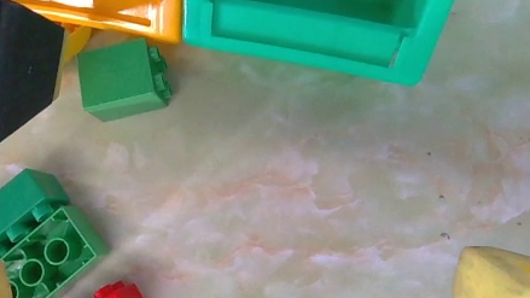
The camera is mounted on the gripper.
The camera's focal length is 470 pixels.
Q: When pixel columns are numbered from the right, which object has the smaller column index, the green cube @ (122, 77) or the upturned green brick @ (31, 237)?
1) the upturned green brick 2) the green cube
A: 2
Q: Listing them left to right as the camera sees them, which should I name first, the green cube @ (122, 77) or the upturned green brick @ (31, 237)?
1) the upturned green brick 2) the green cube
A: 1
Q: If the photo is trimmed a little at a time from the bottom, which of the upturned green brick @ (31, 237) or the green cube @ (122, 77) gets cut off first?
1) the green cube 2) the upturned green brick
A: 2
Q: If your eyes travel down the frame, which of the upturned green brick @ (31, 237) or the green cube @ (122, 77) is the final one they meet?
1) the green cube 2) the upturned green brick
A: 2
